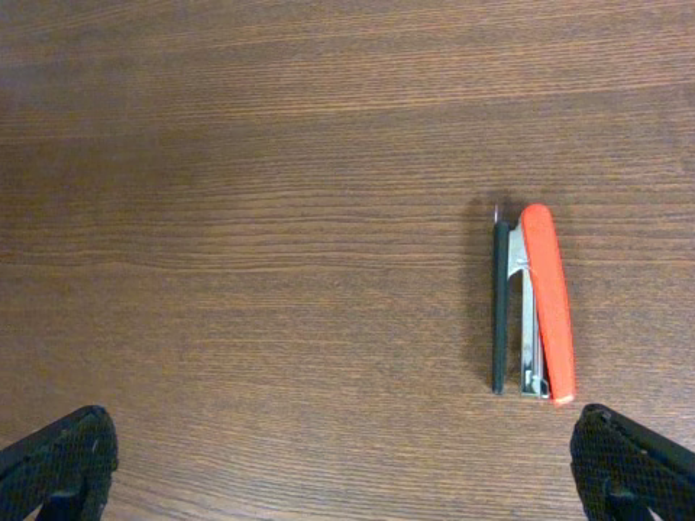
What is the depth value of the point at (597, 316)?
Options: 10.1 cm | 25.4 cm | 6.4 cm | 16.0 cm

25.4 cm

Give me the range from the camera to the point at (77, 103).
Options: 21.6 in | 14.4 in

14.4 in

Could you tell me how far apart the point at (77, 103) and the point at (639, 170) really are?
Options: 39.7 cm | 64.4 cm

39.7 cm

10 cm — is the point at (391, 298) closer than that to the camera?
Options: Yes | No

No

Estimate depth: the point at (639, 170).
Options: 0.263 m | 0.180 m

0.263 m

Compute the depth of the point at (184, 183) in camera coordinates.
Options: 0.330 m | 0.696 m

0.330 m

